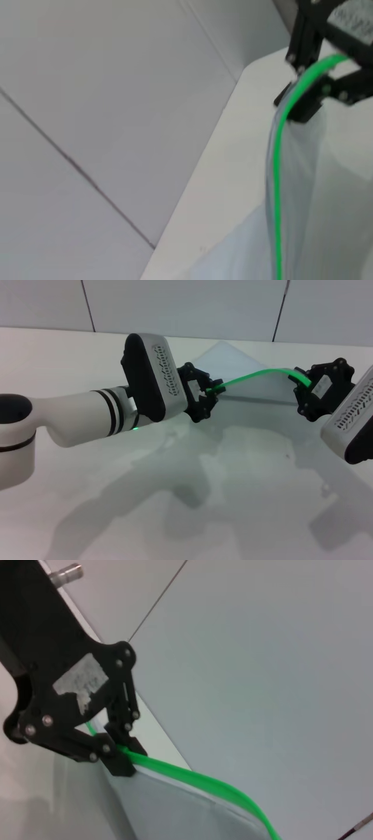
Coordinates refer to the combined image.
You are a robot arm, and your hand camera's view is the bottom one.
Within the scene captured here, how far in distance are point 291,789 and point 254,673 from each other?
0.482 feet

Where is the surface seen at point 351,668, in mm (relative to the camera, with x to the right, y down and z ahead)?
(172, -33, 385)

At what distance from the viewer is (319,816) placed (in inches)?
16.25

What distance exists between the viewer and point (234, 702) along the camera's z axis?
0.48 meters

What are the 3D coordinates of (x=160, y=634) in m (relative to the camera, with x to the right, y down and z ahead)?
(-0.041, -0.099, 0.561)

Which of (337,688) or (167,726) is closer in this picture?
(337,688)

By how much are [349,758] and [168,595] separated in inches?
13.05

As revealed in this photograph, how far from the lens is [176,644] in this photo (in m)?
0.54

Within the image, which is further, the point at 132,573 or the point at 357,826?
the point at 132,573

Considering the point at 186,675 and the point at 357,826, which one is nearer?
the point at 357,826

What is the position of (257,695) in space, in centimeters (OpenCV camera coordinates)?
(8.9, -0.6, 46.0)

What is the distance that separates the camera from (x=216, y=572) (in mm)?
489

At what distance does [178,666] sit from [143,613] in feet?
0.34

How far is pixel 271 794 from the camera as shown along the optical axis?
451 millimetres

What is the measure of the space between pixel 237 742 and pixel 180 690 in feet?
0.39

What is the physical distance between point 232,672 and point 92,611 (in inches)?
12.17

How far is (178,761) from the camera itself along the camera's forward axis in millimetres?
521

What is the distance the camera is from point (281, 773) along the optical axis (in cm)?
44.2

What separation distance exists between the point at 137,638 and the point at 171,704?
125mm

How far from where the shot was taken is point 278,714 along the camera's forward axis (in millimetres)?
443

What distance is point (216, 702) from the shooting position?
19.69 inches
